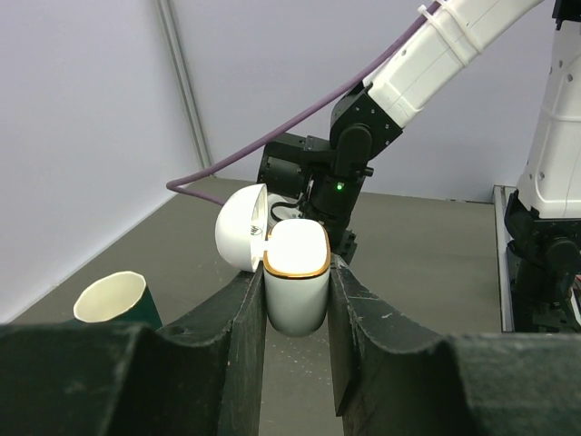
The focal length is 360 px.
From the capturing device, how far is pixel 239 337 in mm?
76

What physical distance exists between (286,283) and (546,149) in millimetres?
378

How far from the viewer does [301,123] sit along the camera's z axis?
826 millimetres

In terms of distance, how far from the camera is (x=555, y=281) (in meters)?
0.43

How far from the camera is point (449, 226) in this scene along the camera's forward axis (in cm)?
64.6

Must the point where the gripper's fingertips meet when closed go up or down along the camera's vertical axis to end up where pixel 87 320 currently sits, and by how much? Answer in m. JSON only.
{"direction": "down", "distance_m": 0.098}

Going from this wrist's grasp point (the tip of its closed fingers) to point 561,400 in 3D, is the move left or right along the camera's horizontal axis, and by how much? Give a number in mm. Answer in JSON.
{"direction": "right", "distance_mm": 21}

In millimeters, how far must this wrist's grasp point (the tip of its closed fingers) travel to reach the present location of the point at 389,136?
253

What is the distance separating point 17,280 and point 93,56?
43.1cm

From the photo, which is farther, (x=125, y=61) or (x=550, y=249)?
(x=125, y=61)

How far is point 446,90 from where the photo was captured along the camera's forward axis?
67.6 cm

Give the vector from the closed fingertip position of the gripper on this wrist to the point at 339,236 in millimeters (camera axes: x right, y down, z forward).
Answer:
(54, 3, 297)

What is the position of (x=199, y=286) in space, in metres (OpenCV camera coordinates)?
(-0.159, 0.112, 0.586)

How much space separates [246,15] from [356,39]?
0.24 m

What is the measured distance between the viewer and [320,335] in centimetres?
47.6

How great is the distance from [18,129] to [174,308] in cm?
39.1

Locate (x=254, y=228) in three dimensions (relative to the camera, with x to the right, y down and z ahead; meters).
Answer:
(-0.015, 0.004, 0.131)

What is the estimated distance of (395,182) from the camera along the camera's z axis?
32.12 inches

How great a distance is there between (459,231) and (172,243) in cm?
54.2

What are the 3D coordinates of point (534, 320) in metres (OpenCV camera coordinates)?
(0.300, 0.127, 0.439)

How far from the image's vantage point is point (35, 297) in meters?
0.62

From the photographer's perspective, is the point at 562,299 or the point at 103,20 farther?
the point at 103,20

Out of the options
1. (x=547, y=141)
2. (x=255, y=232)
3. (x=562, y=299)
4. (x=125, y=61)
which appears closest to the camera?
(x=255, y=232)

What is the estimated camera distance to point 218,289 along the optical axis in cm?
57.5

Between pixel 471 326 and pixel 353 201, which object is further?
pixel 471 326

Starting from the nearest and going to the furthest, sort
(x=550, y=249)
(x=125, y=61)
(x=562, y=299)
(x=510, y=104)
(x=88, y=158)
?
(x=550, y=249)
(x=562, y=299)
(x=510, y=104)
(x=88, y=158)
(x=125, y=61)
